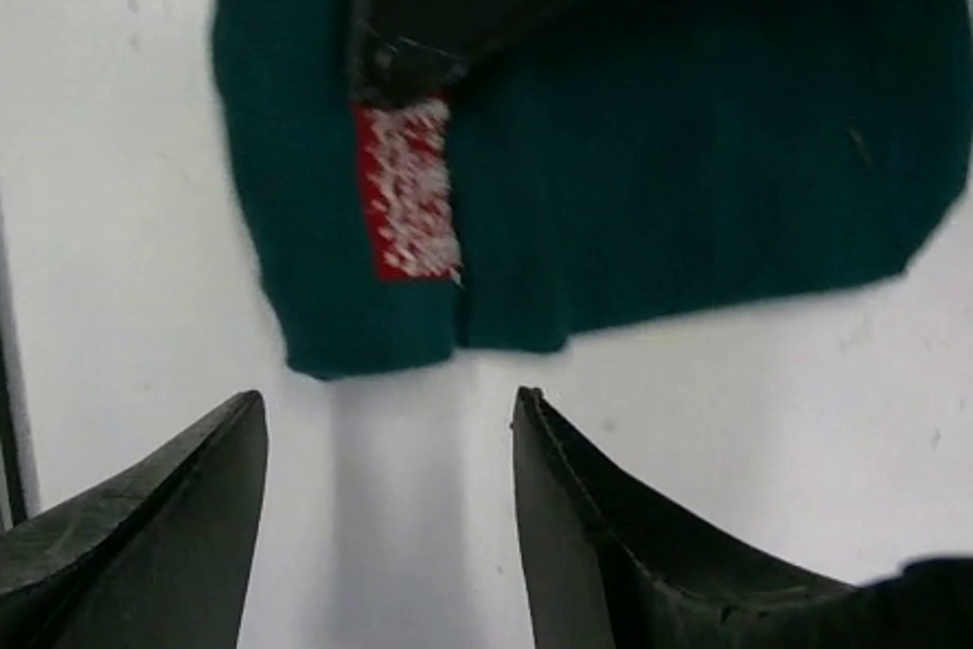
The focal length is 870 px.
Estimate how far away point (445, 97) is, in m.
0.176
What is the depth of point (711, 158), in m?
0.185
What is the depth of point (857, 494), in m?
0.209
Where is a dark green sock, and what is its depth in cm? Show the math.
Location: (741, 130)
Opposite edges: (233, 158), (972, 66)
Apparent size = √((972 − 233)² + (158 − 66)²) = 745 px
Physical size ≈ 15.8 cm
Depth = focal length × physical size ÷ apparent size = 870 × 15.8 ÷ 745 = 18.5 cm
